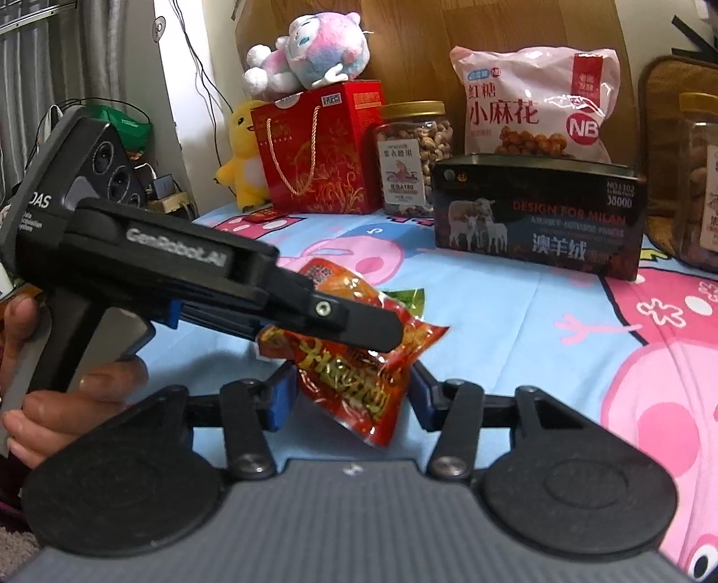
Prompt: Work out how far the point at (372,16) is from the camera's viewpoint. Round it.
Response: around 0.43 m

Prompt: Estimate depth: the point at (194,261). Round it.
Response: around 0.09 m

Prompt: Looking at this photo, what's the depth of the point at (457,370)? Round it.
Response: around 0.17 m

Prompt: Check: the point at (125,459) nearer than 0.081 m to camera?
Response: yes

Prompt: Is it the case that the point at (481,19) lies farther from the camera than the point at (116,90)?
Response: no

Prompt: If I drew a straight line from the point at (457,370) to the point at (372,16), how long would it be? Round it.
Response: around 0.56 m

Prompt: Can you estimate how far the point at (194,261) is from the point at (116,90)? Round it.
Response: around 1.17 m

